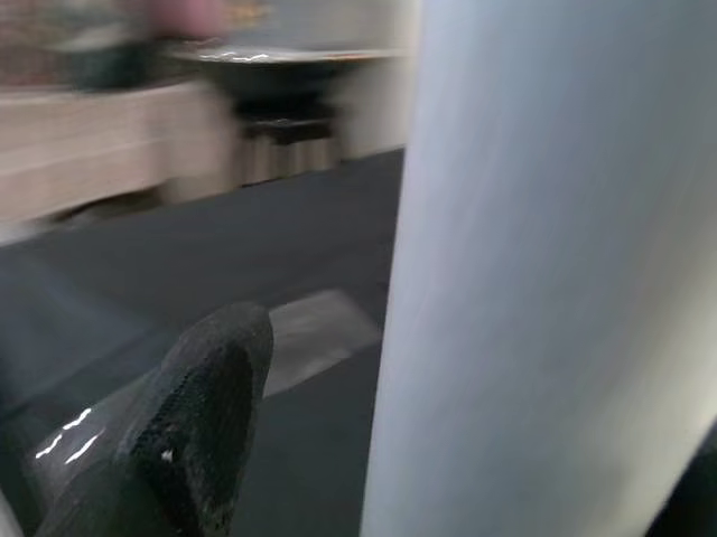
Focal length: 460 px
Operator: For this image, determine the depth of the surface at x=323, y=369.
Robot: Depth: 247 millimeters.
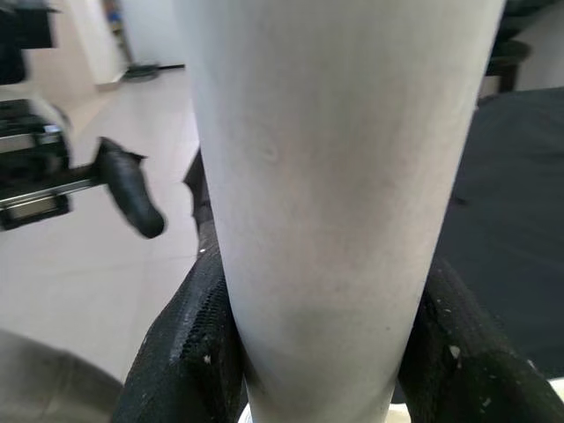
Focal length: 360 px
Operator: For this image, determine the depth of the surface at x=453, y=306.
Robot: Depth: 64 millimeters.
